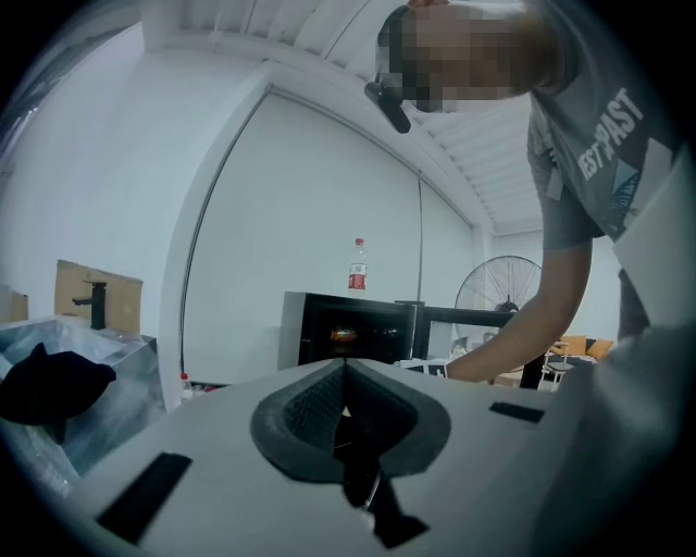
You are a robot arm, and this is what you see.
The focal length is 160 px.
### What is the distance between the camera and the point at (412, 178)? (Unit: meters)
1.579

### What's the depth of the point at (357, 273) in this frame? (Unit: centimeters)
56.0

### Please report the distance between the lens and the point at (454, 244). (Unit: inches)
79.0

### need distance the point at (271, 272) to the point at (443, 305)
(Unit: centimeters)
179.5

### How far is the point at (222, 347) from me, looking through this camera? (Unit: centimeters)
66.9

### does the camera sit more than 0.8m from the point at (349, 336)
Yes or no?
no

